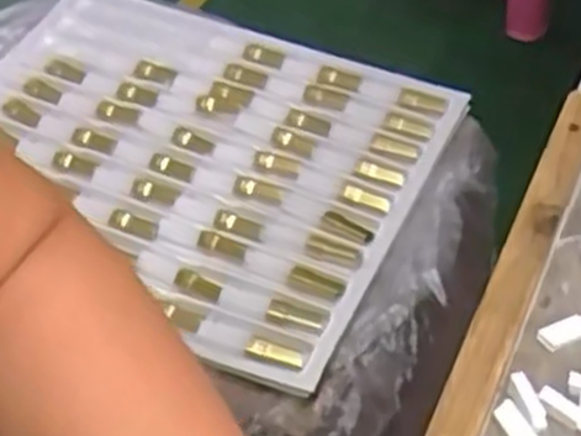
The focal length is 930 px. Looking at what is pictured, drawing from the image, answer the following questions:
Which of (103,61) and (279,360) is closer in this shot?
(279,360)

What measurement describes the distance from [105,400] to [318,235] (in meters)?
0.401

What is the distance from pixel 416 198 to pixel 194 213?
0.576 feet

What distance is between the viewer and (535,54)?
5.132ft

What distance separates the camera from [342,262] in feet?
2.281

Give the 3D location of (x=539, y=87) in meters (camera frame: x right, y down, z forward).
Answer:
(0.420, -0.220, 1.555)

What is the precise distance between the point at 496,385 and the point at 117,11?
0.643 meters

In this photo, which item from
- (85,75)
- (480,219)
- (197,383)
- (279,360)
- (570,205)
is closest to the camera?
(197,383)

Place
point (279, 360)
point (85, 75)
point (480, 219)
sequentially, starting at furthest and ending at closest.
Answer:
1. point (85, 75)
2. point (480, 219)
3. point (279, 360)

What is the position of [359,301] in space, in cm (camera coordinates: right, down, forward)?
(5.0, 6.1, 68.3)

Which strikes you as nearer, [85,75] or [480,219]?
[480,219]

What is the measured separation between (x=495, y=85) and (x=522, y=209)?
1.187 metres

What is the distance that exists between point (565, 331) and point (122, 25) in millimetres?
599

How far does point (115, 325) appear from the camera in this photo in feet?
1.110

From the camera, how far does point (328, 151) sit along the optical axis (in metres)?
0.765

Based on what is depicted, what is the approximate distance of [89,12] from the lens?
3.019ft

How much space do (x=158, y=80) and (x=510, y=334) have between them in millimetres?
504

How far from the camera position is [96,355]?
32.9 cm

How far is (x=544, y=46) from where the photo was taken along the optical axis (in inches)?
61.83

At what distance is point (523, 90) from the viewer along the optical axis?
61.75 inches

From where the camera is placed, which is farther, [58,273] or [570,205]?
[570,205]

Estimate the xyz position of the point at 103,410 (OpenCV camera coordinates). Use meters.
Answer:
(-0.063, 0.065, 0.319)

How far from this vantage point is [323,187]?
742 mm
